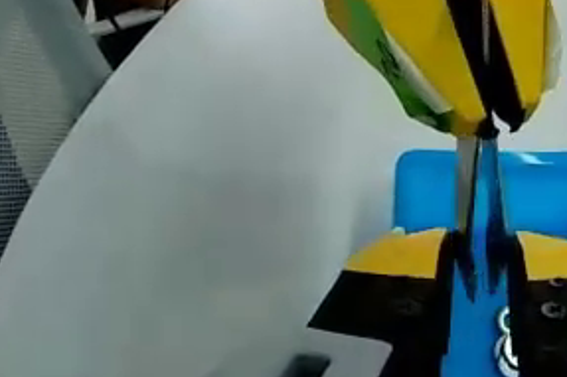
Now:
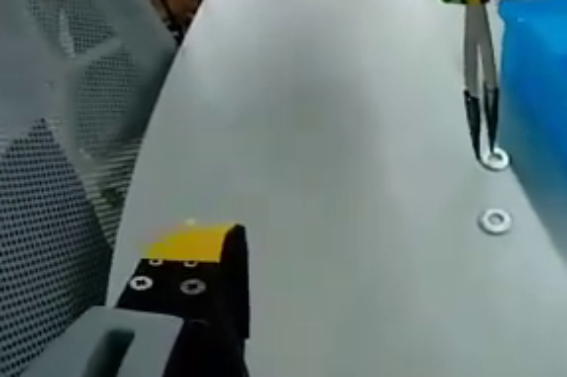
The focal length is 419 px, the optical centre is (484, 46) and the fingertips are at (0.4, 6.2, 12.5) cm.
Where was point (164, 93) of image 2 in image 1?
[64, 150]
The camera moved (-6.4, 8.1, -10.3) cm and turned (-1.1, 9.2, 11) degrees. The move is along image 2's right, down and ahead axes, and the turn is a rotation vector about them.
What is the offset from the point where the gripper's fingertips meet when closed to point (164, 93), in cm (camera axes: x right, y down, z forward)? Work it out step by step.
In image 1: (64, 150)
Lens distortion: too large to triangulate
Depth by eye ≈ 23.1 cm
Right of the camera ≈ -22.5 cm
Down from the camera ≈ 3.4 cm
From the fingertips = (right, down, depth) − fingertips = (-22.5, 3.4, 23.1) − (0.4, 6.2, 12.5) = (-22.9, -2.8, 10.6) cm
Between the fingers? no
